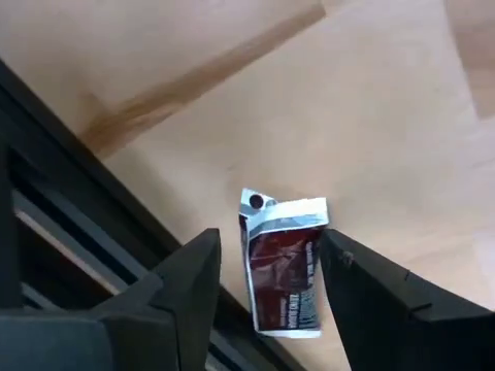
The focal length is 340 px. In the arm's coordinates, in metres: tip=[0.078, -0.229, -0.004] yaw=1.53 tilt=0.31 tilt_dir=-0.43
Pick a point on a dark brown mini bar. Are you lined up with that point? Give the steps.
Dark brown mini bar: at (285, 272)
Spot straight below the gripper: (274, 238)
Error right in the picture ≈ 0.005 m
Error up in the picture ≈ -0.015 m
Picture right, in the arm's axes = (cos(yaw), sin(yaw)) = (cos(1.53), sin(1.53)) = (0.041, 0.999)
Picture up, in the arm's axes = (-sin(yaw), cos(yaw)) = (-0.999, 0.041)
Move = error right × picture right + error up × picture up = 0.005 × (0.041, 0.999) + (-0.015) × (-0.999, 0.041) = (0.015, 0.004) m
New position = tip + move = (0.078, -0.229) + (0.015, 0.004) = (0.093, -0.225) m
Length of the move = √(0.015² + 0.004²) = 0.016 m
Lined up (within 0.02 m)? 0.016 < 0.02, so yes
